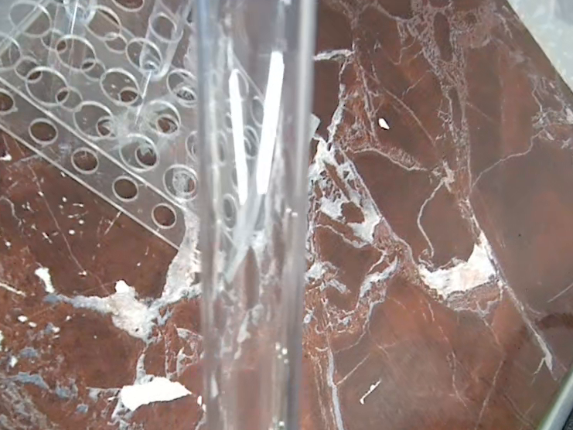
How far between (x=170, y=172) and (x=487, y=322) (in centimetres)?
19.3

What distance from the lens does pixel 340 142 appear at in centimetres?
30.1

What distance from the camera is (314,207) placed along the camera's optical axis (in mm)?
273

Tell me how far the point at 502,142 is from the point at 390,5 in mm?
113

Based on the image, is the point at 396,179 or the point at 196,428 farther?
the point at 396,179

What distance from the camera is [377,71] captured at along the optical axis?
33.9 cm

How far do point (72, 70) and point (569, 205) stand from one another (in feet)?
1.08

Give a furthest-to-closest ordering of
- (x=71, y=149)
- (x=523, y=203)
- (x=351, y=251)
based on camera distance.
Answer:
(x=523, y=203) > (x=351, y=251) > (x=71, y=149)

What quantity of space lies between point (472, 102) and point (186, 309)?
0.828 ft

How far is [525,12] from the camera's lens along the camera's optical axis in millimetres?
515

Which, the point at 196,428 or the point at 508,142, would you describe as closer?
the point at 196,428

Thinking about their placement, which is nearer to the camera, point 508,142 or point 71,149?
point 71,149

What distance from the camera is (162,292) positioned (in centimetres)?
21.5

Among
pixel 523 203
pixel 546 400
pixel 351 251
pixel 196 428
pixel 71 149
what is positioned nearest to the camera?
pixel 196 428

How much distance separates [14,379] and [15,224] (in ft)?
0.19

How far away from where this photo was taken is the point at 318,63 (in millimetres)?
316

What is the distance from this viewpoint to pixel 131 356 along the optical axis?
0.20m

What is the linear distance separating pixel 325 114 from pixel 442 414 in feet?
0.53

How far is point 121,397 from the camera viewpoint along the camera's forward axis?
18.9 cm

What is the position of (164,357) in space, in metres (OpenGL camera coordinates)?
(-0.050, -0.055, -0.204)

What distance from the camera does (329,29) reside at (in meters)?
0.33

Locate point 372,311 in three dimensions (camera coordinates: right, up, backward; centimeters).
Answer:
(4.3, -4.7, -26.4)

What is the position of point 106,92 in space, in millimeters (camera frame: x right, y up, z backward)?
(-81, 49, -238)
